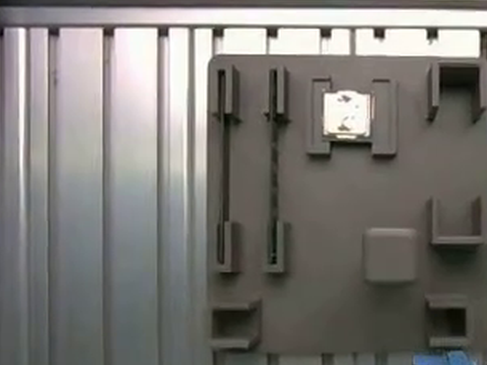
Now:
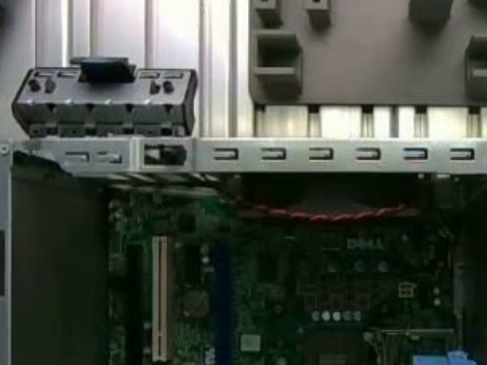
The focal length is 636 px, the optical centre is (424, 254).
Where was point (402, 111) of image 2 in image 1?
[362, 358]
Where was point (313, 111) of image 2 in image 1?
[272, 360]
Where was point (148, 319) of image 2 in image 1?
out of view
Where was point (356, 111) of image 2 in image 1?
[316, 359]
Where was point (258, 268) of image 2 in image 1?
out of view
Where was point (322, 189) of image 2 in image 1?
out of view
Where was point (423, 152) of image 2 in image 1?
out of view
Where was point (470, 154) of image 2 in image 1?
out of view
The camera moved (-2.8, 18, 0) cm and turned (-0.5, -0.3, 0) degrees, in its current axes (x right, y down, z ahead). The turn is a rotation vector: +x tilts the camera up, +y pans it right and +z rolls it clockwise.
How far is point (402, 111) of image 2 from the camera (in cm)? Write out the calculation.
Same point in image 1: (362, 358)
Lens distortion: small
With the camera's turn undone = (362, 358) rotated by (0.5, 0.3, 0) degrees = (365, 352)
Parallax in y = 352 - 111 = 241 px
Pixels from centre = 352 - 254 = 98 px
Depth = (focal length * move down - pixels from centre * move ahead) / parallax = (636 * 18 - 98 * 0) / 241 = (11448 - 0) / 241 = 11448 / 241 = 47.5 cm
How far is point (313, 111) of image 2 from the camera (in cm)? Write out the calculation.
Same point in image 1: (272, 360)
Lens distortion: small
With the camera's turn undone = (272, 360) rotated by (0.5, 0.3, 0) degrees = (276, 354)
Parallax in y = 354 - 111 = 243 px
Pixels from centre = 354 - 254 = 100 px
Depth = (focal length * move down - pixels from centre * move ahead) / parallax = (636 * 18 - 100 * 0) / 243 = (11448 - 0) / 243 = 11448 / 243 = 47.1 cm
